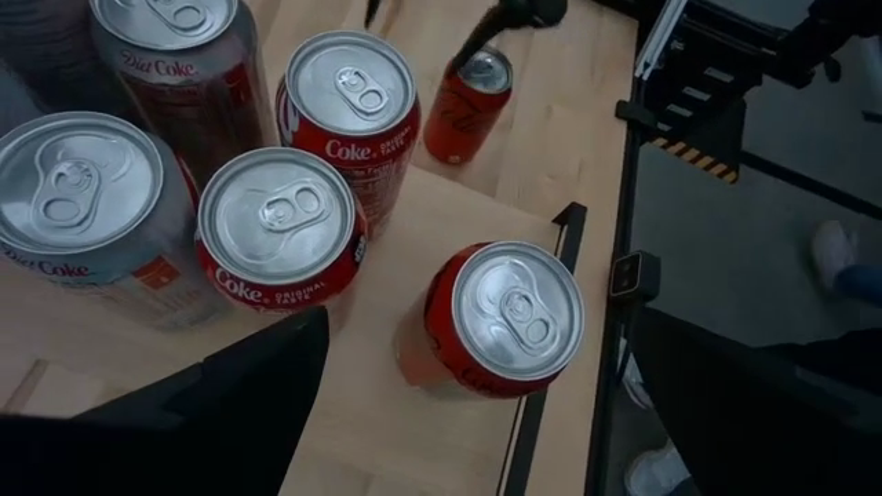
1. Suppose the image is mirrored across its vertical midline. Is the Diet Coke can at (179, 47) then left or right of centre? Return JSON.
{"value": "right"}
2. Does a tool sliding straight from the red can at (473, 95) to the Diet Coke can at (179, 47) move toward the image's right edge? Return JSON.
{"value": "no"}
3. Moving the silver-topped can at (488, 339) only sideways to close the gap with the silver can at (97, 200), does it go left or right? Return JSON.
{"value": "left"}
4. In a pixel editor, which arrow, right or left, would you hold to drag a marker placed on the silver can at (97, 200) over to the silver-topped can at (488, 339)? Return JSON.
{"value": "right"}
5. Suppose the silver-topped can at (488, 339) and the red can at (473, 95) were aligned directly in front of the lens, one behind the other. Which would be hidden, the red can at (473, 95) or the silver-topped can at (488, 339)? Return JSON.
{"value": "the red can"}
6. Moving straight from the camera at a steady speed, which of the red can at (473, 95) or the Diet Coke can at (179, 47) would be reached later? Return JSON.
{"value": "the red can"}
